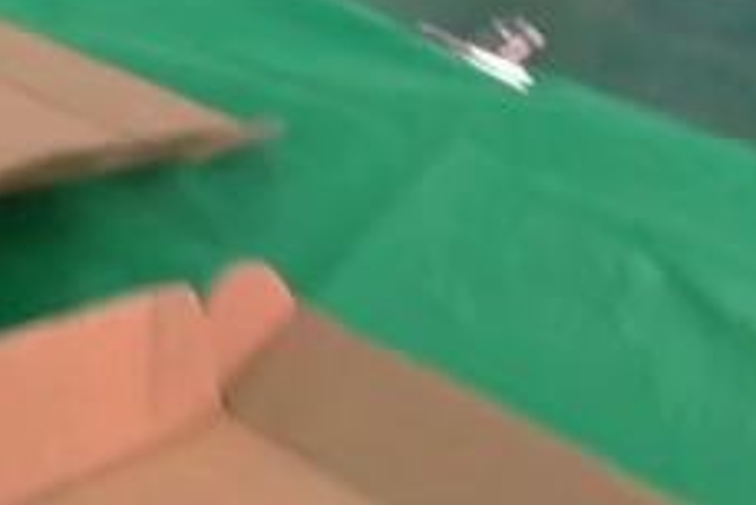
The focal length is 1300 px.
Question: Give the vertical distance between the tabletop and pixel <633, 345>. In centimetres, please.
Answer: 0.0

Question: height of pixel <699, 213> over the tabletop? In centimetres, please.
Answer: 2.2

